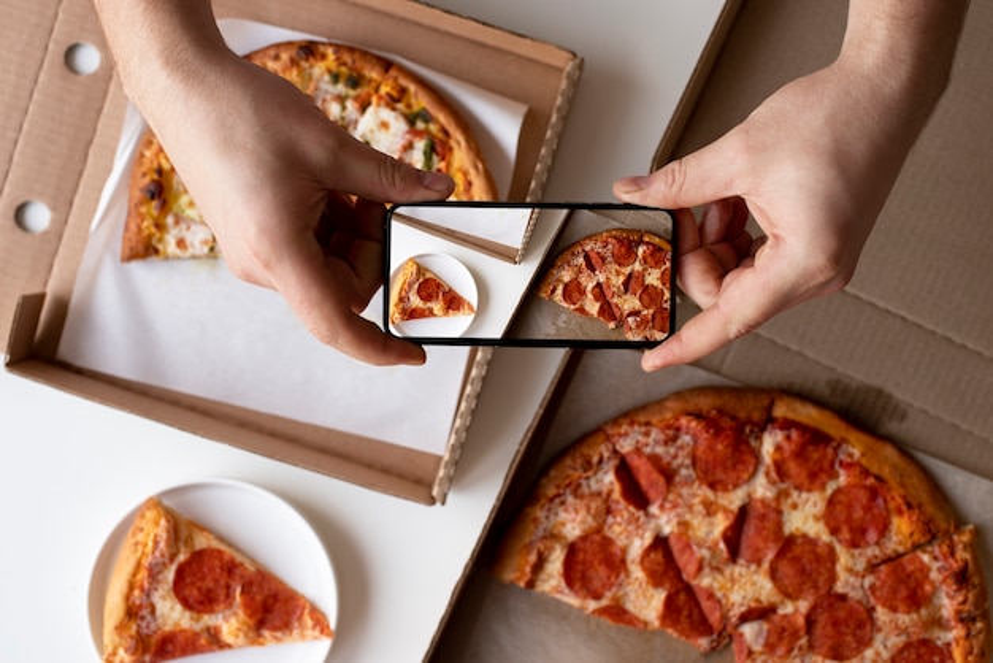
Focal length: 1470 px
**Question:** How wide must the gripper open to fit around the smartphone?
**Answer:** 7.1 cm

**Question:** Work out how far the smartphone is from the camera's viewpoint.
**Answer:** 74.8 cm

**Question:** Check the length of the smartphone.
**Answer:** 14.5 cm

